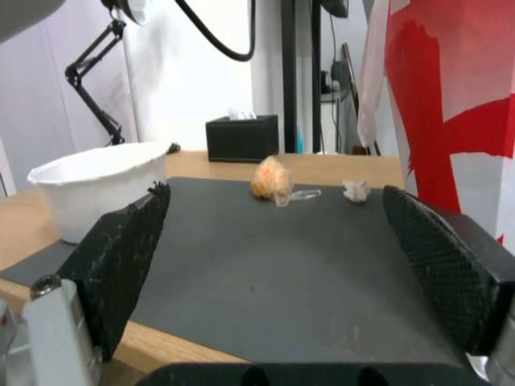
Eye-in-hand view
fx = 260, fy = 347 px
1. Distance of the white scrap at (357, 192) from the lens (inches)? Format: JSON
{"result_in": 18.8}
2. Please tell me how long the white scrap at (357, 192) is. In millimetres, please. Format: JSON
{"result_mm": 48}
